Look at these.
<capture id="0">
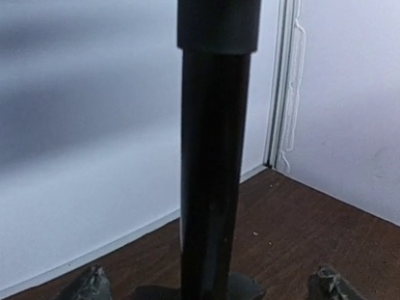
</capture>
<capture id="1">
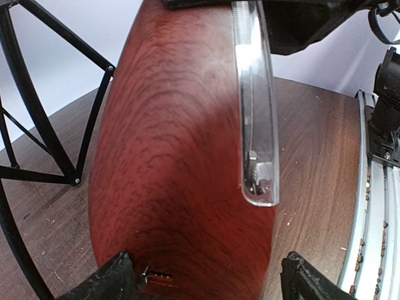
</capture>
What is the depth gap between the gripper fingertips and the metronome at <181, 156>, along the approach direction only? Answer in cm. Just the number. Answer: 1.1
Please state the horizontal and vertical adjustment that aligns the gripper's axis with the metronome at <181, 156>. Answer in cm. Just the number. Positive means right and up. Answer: [-1.0, 5.3]
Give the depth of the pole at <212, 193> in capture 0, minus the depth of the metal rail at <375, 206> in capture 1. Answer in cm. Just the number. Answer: -10.8
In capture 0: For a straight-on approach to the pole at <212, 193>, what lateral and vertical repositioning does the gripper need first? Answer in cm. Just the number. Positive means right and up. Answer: [0.1, 2.8]
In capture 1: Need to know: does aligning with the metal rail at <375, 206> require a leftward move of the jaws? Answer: Nope.
